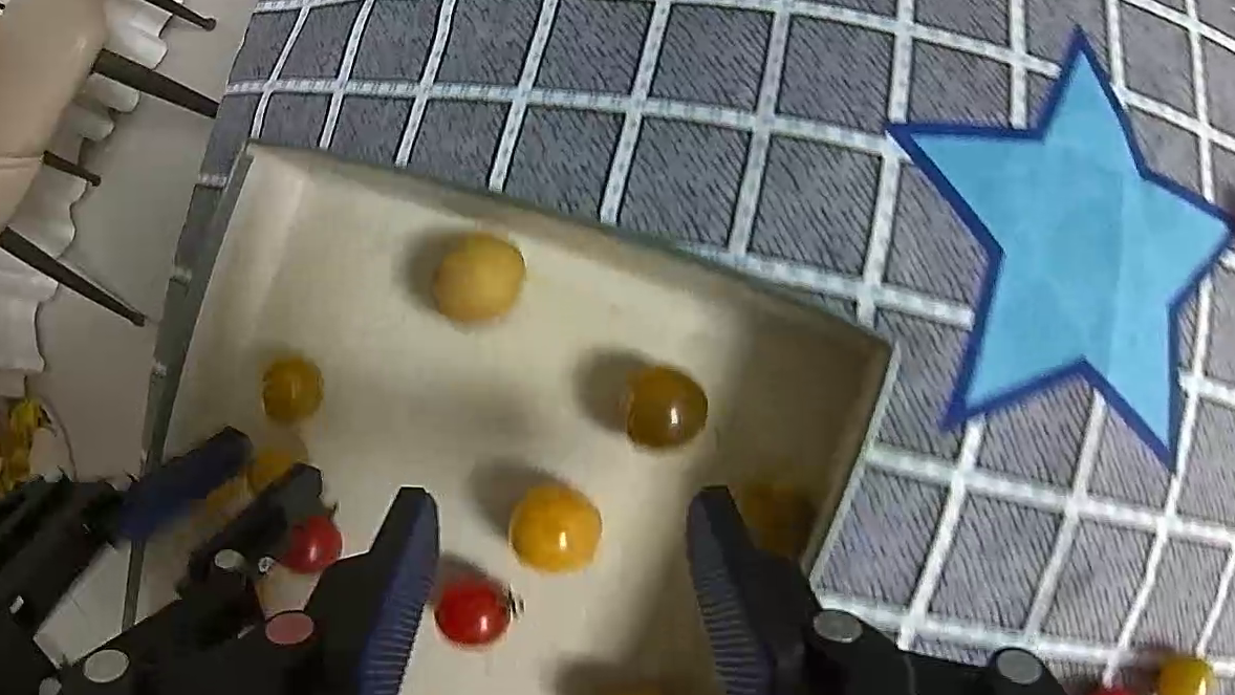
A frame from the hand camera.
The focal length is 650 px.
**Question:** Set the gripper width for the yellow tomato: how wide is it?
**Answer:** 2.4 cm.

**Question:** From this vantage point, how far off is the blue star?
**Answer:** 13.9 cm.

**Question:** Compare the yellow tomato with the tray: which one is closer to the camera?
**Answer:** The yellow tomato.

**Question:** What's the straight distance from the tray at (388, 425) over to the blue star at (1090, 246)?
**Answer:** 22.6 cm.

